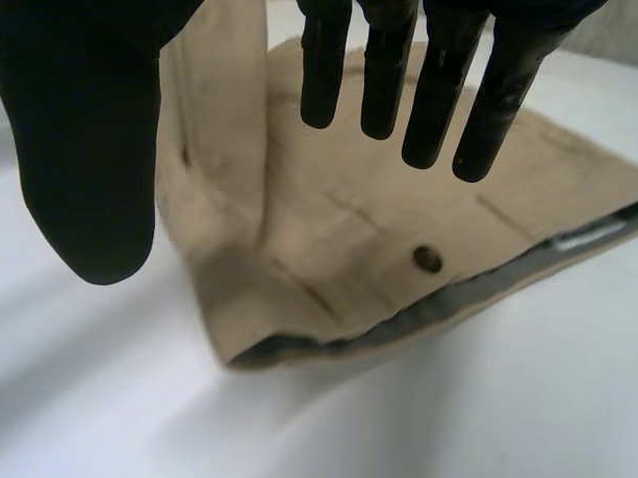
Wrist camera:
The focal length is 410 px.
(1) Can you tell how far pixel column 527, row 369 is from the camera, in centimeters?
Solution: Looking through the camera, pixel column 527, row 369 is about 26.1cm away.
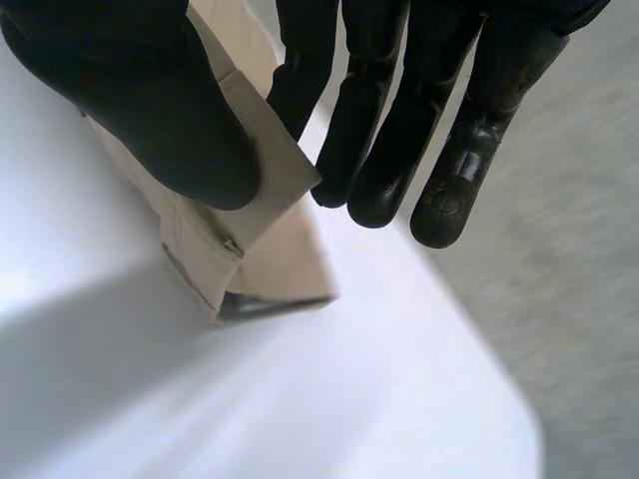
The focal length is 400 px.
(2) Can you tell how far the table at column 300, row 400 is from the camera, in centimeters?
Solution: Looking through the camera, the table at column 300, row 400 is about 38.1cm away.
